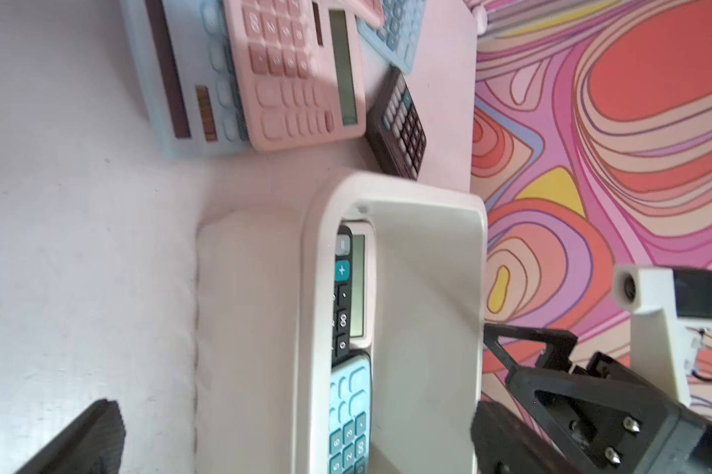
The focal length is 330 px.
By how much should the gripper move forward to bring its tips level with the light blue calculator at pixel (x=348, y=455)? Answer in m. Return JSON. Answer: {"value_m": 0.127}
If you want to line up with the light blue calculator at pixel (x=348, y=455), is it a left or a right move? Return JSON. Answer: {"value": "right"}
